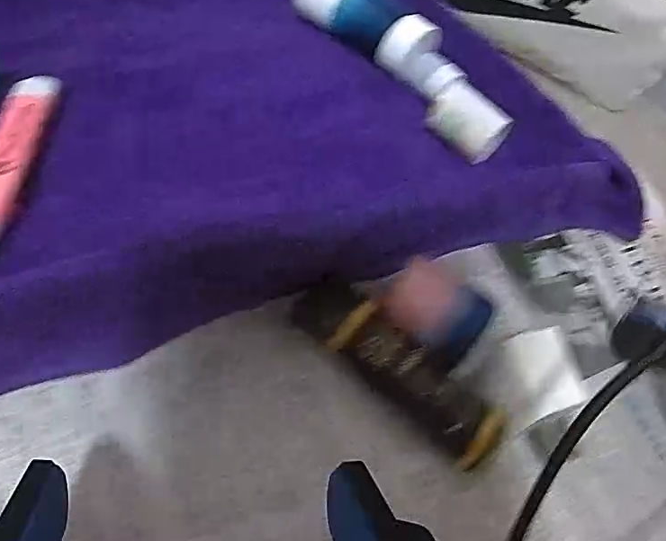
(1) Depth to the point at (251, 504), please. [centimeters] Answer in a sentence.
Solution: In camera coordinates, the point at (251, 504) has a depth of 13.5 centimeters.
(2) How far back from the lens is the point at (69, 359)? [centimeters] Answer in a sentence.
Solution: From the lens, the point at (69, 359) is about 13.2 centimeters away.
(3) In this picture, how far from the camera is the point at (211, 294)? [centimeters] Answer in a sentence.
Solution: The depth of the point at (211, 294) is 15.0 centimeters.
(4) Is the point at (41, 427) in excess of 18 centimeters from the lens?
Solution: No.
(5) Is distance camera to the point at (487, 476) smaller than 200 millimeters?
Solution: Yes.
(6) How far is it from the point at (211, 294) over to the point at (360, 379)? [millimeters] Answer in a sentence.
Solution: The vector from the point at (211, 294) to the point at (360, 379) has a length of 54 millimeters.
